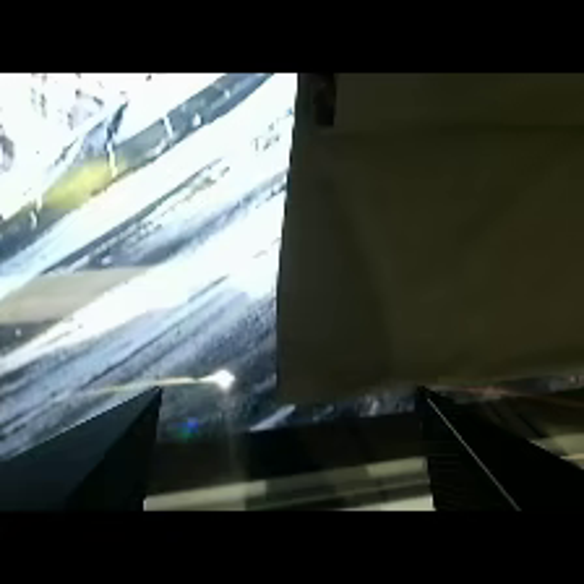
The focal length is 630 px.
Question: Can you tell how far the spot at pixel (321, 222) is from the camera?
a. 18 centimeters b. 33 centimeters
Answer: b

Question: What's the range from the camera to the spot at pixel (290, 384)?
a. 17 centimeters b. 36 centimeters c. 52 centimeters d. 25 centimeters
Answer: b

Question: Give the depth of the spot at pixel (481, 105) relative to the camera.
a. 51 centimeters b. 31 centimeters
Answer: b

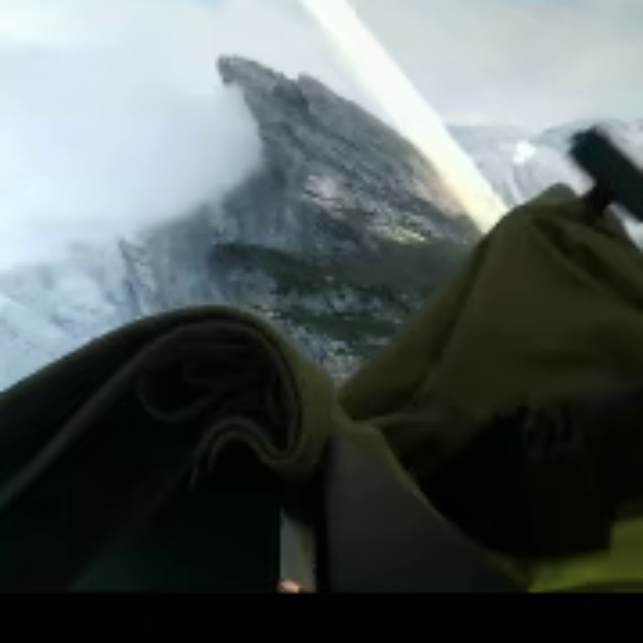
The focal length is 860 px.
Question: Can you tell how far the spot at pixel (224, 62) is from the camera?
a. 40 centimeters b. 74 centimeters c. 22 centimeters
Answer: b

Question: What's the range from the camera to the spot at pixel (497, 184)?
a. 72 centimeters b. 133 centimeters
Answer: a

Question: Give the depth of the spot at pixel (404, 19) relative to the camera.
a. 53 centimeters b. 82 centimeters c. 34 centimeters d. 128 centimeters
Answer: b

